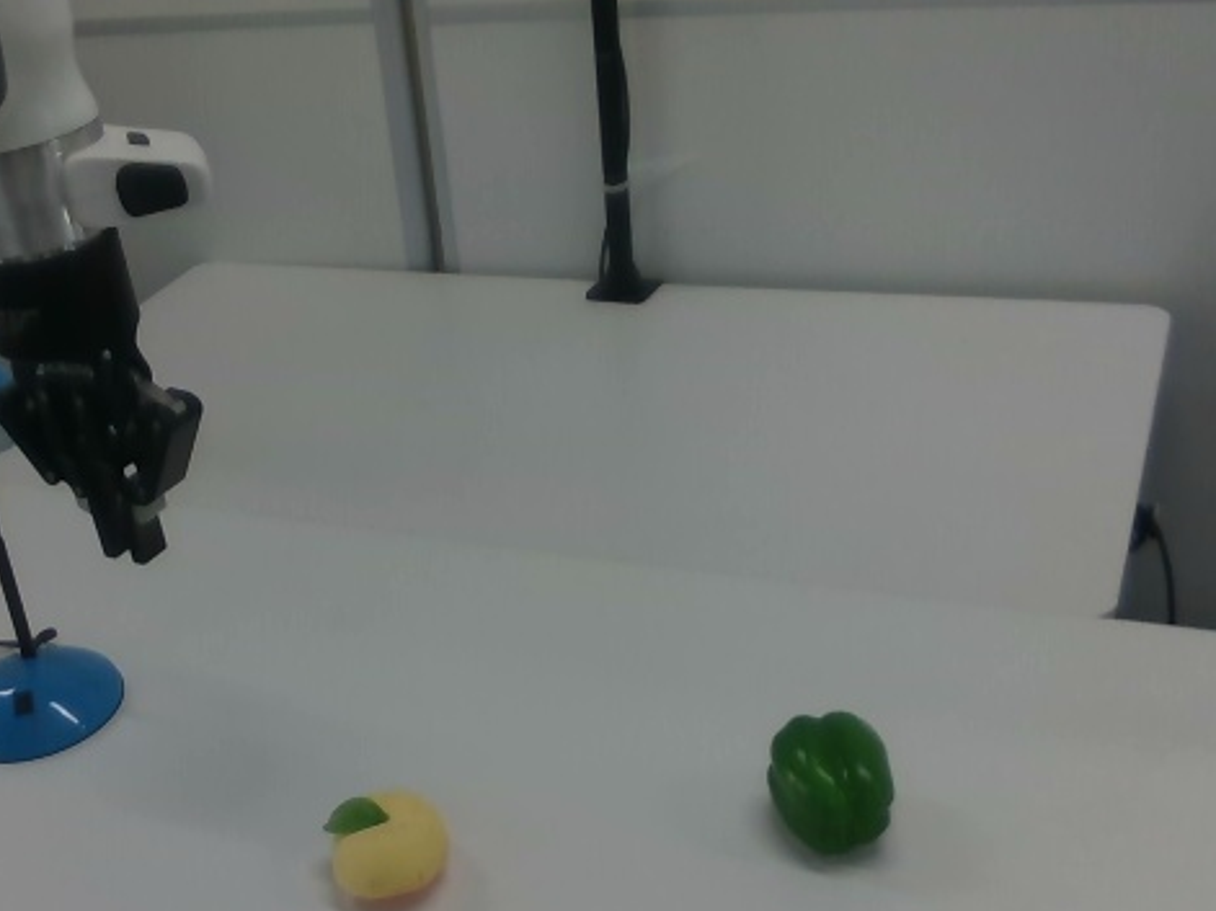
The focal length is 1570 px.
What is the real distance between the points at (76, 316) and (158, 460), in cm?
8.2
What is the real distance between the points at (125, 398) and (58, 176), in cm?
11.4
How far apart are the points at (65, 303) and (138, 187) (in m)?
0.065
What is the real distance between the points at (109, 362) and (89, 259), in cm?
5.3
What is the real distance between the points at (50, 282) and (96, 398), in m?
0.069
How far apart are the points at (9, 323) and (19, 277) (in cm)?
2.6
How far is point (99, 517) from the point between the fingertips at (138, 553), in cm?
3.1
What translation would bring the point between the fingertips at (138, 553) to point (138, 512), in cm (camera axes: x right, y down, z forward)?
0.6, -2.1, -3.0
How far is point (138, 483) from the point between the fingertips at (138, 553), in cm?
6.2
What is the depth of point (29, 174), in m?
0.710
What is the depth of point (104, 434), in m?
0.795
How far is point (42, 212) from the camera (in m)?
0.719
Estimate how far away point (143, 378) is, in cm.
78.4
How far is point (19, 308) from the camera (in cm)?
74.6
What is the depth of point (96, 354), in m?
0.772
